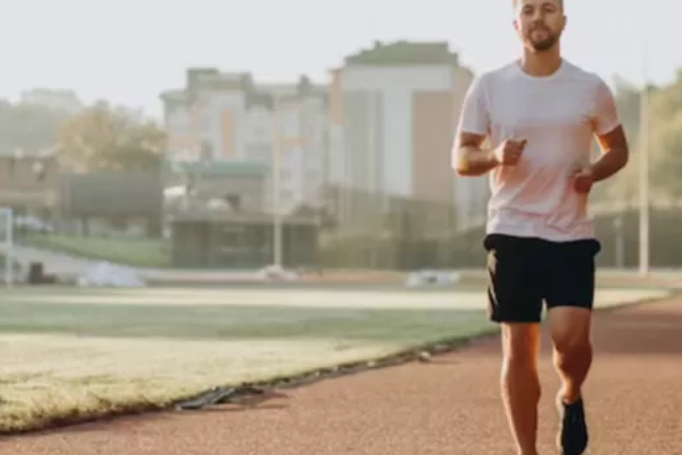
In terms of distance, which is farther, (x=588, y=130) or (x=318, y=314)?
(x=318, y=314)

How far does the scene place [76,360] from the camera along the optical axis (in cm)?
1557

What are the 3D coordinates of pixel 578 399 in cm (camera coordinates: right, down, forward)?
(84, 60, 701)

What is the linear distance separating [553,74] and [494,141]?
0.30m

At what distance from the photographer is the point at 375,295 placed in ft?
134

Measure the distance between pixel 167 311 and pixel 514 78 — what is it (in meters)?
22.8

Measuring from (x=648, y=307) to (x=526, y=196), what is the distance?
24972 millimetres

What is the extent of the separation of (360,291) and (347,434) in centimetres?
3565

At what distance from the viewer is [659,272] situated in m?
67.5

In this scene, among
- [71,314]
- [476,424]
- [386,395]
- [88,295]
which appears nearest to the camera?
[476,424]

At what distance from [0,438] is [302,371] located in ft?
16.8

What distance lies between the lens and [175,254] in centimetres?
7414

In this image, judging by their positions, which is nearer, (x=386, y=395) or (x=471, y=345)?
(x=386, y=395)

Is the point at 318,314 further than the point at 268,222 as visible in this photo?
No

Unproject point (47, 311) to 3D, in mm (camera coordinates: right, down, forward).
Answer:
(-4319, 1230, 29142)

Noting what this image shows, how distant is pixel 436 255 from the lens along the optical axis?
7216 cm

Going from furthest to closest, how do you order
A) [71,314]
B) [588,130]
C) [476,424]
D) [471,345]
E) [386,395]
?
[71,314] > [471,345] > [386,395] > [476,424] > [588,130]

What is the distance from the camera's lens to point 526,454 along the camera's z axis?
22.1ft

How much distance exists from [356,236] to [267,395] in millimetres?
63138

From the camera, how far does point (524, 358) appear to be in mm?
6853

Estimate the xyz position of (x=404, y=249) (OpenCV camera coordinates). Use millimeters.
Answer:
(2300, 791, 72382)

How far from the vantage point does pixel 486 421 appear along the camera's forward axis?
9992mm

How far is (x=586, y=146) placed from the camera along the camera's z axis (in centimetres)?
677
